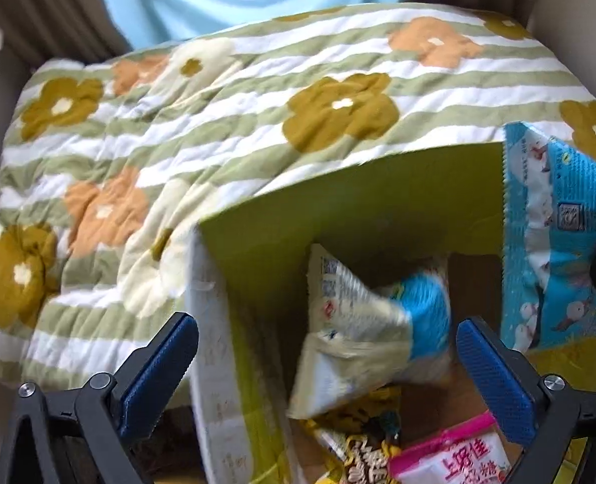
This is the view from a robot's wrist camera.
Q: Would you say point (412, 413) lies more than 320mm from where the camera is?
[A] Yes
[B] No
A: B
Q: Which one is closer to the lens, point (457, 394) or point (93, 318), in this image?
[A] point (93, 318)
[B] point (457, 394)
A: B
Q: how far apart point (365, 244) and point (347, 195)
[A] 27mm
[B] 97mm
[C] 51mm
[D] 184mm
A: C
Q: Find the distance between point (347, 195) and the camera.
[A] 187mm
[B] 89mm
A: A
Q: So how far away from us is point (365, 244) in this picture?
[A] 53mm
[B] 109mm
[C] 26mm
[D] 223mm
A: D
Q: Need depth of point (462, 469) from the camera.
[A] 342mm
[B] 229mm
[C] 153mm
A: C
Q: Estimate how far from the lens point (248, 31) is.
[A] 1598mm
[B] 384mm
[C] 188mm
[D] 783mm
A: D
